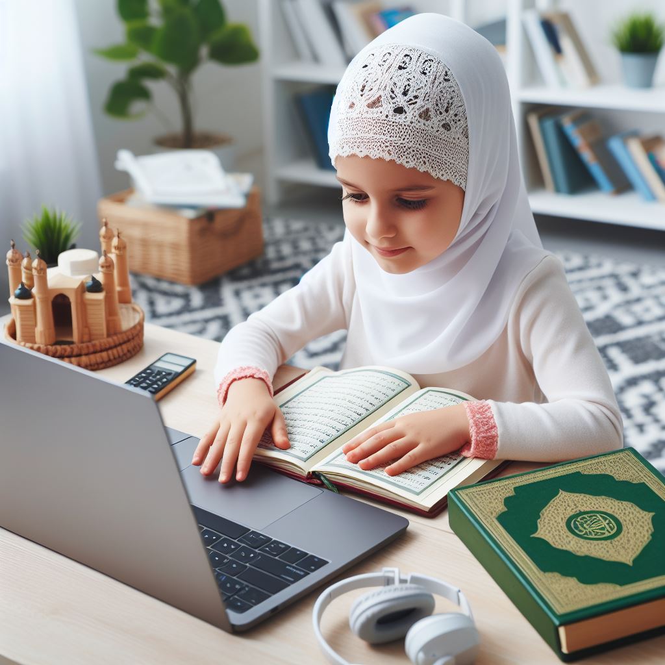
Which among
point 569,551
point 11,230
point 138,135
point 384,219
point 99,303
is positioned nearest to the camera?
point 569,551

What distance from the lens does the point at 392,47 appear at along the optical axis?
1.03m

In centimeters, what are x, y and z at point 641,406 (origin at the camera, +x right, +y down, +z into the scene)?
(75, 18, 218)

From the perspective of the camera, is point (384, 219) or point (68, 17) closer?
point (384, 219)

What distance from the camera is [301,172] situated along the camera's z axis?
12.2ft

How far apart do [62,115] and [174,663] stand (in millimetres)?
2713

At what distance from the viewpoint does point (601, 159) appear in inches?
129

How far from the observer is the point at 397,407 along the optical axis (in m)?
1.05

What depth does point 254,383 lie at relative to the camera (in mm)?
1101

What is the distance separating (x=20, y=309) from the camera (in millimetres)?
1210

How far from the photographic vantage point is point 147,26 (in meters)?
3.06

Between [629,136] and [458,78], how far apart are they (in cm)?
244

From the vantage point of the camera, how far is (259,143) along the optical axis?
441 centimetres

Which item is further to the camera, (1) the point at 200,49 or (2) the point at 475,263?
(1) the point at 200,49

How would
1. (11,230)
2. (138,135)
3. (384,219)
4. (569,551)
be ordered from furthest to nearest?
1. (138,135)
2. (11,230)
3. (384,219)
4. (569,551)

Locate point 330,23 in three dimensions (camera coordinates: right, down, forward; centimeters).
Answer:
(-1, -123, 355)

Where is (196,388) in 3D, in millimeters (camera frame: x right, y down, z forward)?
(-180, 74, 1187)

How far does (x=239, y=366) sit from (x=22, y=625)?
46cm

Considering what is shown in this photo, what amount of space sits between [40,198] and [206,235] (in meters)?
0.64

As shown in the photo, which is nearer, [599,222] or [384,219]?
[384,219]

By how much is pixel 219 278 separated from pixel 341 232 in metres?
0.61

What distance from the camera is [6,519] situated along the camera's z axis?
89 cm

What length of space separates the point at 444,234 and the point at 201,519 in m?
0.44
